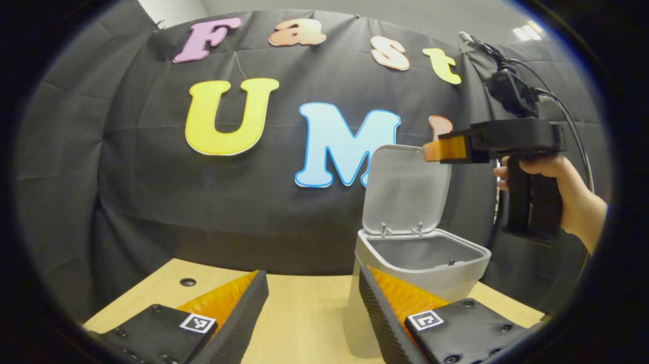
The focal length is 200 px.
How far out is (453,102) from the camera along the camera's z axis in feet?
2.56

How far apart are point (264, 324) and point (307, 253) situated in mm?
354

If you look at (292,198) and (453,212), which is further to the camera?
(453,212)

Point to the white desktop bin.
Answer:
(411, 266)

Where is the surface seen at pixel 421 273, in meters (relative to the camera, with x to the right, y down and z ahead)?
(0.129, 0.134, 0.216)

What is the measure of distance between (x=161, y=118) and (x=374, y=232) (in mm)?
879

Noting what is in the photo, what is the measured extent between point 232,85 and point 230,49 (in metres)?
0.24

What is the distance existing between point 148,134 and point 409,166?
3.070ft

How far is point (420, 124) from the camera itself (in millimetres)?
752

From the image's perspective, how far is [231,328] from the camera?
0.197 ft

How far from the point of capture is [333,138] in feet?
2.22

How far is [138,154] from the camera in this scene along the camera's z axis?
21.75 inches

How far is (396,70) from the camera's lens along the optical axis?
721 mm

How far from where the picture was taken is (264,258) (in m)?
0.67

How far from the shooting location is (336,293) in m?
0.57

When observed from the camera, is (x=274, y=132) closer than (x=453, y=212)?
Yes

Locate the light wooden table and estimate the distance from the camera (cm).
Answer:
[299, 328], 37.6 cm

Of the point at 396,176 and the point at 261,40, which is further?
the point at 261,40

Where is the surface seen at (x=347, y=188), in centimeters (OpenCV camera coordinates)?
(8.3, 2.6, 69.7)
